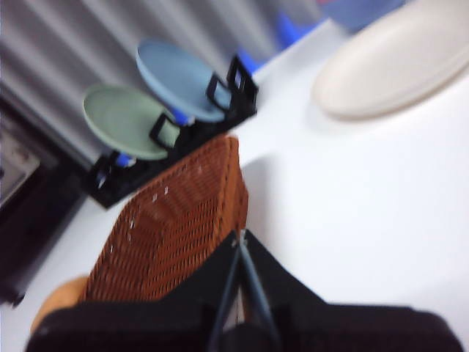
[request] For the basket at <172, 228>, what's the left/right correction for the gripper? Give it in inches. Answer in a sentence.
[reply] To line the gripper up with the basket at <172, 228>, it needs to move 3.6 in to the left.
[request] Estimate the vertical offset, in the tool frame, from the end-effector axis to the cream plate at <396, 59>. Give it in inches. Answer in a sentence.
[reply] The gripper's vertical error to the cream plate at <396, 59>, expressed in its own frame, is 2.2 in up.
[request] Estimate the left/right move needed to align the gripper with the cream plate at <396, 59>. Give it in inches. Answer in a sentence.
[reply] Relative to the jaws, the side-to-side position of the cream plate at <396, 59> is 7.6 in to the right.
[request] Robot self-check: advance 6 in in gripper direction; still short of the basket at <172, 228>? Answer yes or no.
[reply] yes
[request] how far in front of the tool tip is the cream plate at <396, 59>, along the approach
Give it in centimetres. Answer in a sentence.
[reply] In the pointing direction, the distance still to close between the jaws and the cream plate at <396, 59> is 33.0 cm.
